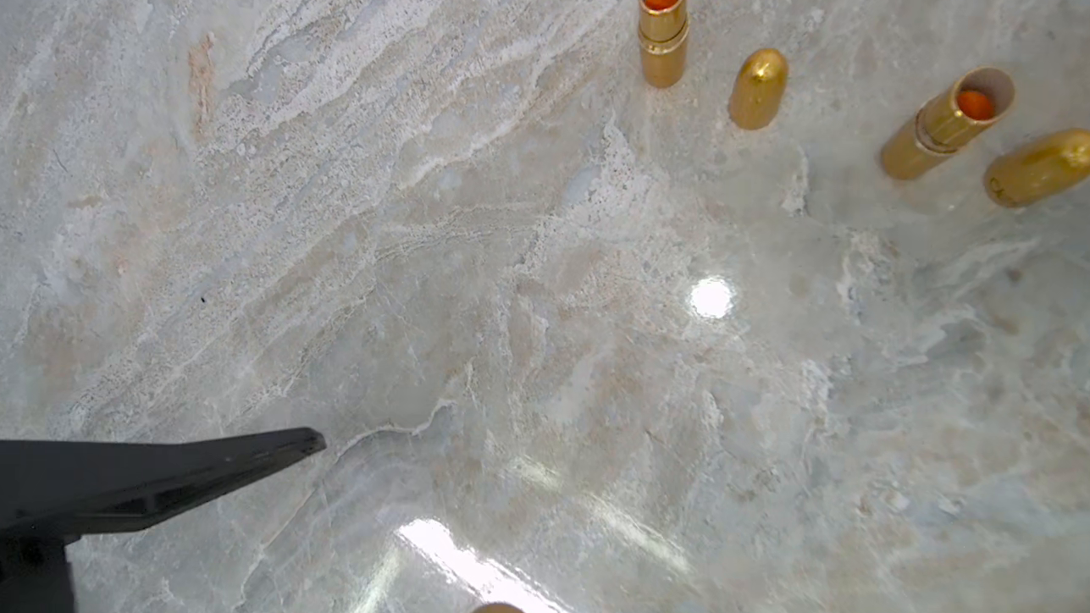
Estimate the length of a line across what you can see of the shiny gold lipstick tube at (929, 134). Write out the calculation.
Real size ~ 5.1 cm
Edge pixels: (883, 168), (1010, 77)
Size in the image = sqrt((1010 - 883)**2 + (168 - 77)**2) = 156 px
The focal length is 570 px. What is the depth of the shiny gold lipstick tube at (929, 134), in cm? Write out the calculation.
Distance from the camera = focal length * real size / size in the image = 570 * 5.1 / 156 = 18.6 cm
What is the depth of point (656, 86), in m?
0.251
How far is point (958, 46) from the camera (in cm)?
22.0
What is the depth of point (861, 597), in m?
0.225
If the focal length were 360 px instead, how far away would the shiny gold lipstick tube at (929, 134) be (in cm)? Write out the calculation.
Distance from the camera = focal length * real size / size in the image = 360 * 5.1 / 156 = 11.8 cm
